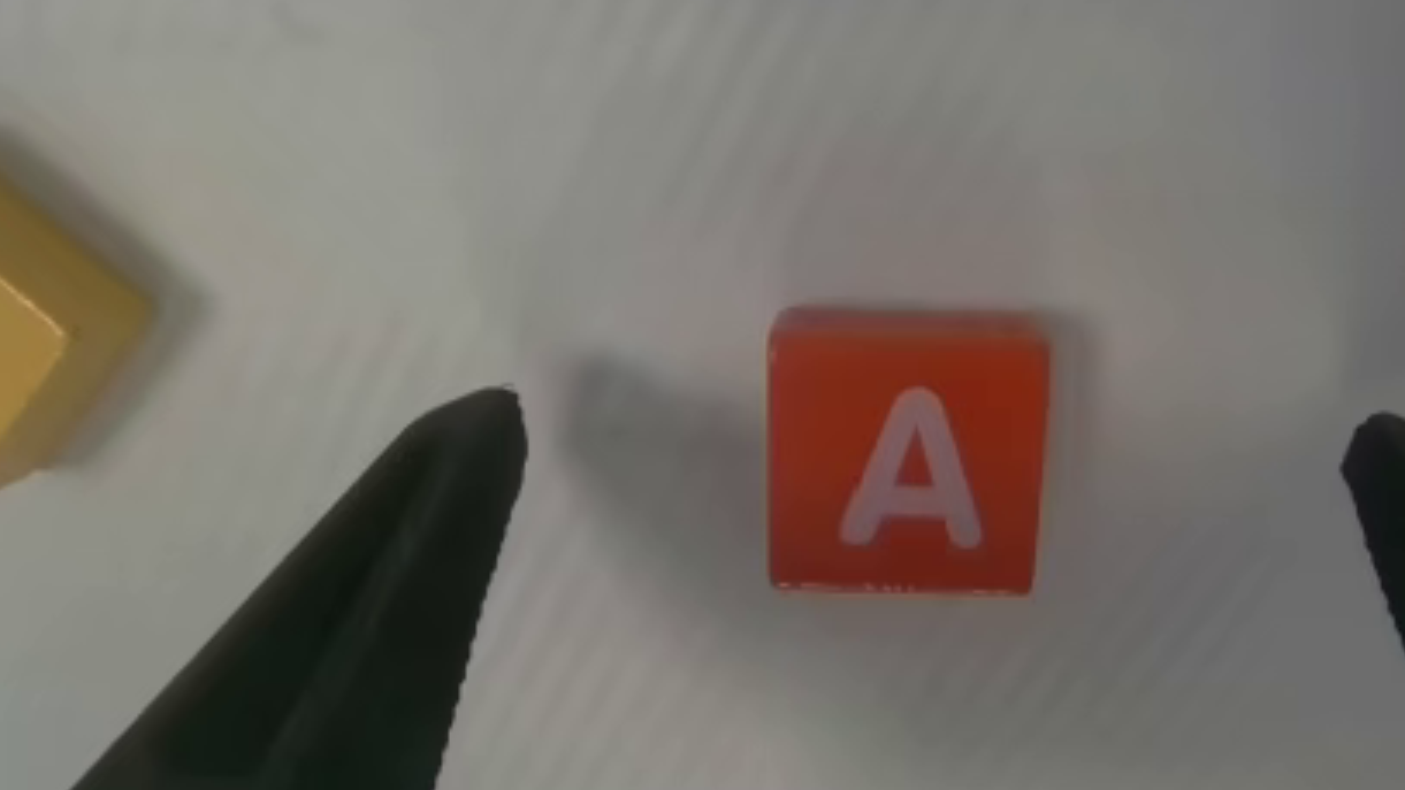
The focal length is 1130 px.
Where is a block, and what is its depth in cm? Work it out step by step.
Location: (913, 450)
Edges: (768, 450), (1044, 450)
Apparent size = 1044 - 768 = 276 px
True size ~ 3.0 cm
Distance from the camera = focal length * true size / apparent size = 1130 * 3.0 / 276 = 12.3 cm
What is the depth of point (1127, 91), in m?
0.124
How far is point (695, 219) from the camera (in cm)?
12.9
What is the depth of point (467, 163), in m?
0.128
